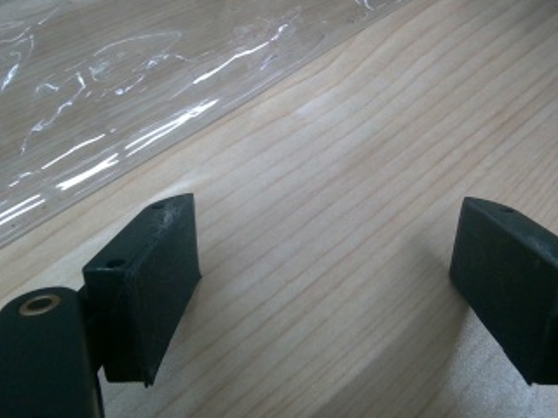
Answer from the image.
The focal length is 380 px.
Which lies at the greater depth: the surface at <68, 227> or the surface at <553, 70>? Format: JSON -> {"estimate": "surface at <553, 70>"}
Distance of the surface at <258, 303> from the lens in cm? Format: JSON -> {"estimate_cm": 10.3}
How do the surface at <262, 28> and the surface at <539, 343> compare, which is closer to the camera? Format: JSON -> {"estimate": "surface at <539, 343>"}
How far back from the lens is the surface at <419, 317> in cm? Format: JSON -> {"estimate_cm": 10.0}
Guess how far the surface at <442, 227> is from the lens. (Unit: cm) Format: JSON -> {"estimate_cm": 11.2}
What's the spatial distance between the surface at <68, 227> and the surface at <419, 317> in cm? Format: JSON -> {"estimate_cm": 10.4}
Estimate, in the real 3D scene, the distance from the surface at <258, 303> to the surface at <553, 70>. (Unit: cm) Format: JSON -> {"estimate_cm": 14.0}
